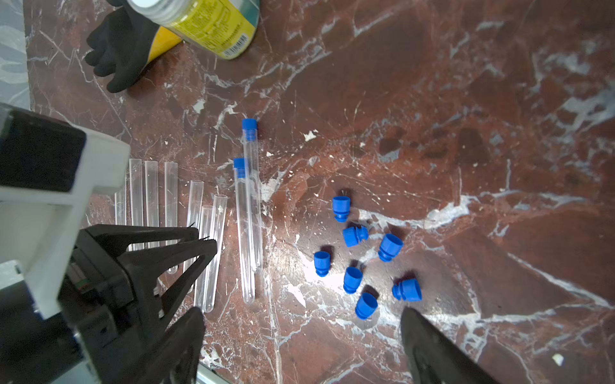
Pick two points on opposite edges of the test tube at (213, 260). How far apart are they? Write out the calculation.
True size ≈ 15.7 cm
Endpoints: (207, 312), (221, 194)
Apparent size = √((221 − 207)² + (312 − 194)²) = 119 px
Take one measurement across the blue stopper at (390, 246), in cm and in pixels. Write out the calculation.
True size ≈ 2.2 cm
Endpoints: (382, 260), (396, 236)
Apparent size = √((396 − 382)² + (260 − 236)²) = 28 px
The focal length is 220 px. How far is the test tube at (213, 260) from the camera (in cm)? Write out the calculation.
Depth = focal length × true size / apparent size = 220 × 15.7 / 119 = 29.0 cm
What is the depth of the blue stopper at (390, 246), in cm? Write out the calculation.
Depth = focal length × true size / apparent size = 220 × 2.2 / 28 = 17.3 cm
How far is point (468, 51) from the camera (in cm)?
15.7
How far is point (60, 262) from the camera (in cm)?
10.8
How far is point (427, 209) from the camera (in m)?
0.177
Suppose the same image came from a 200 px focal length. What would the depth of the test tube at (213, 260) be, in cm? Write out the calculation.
Depth = focal length × true size / apparent size = 200 × 15.7 / 119 = 26.4 cm
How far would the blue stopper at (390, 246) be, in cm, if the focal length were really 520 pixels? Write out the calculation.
Depth = focal length × true size / apparent size = 520 × 2.2 / 28 = 40.9 cm
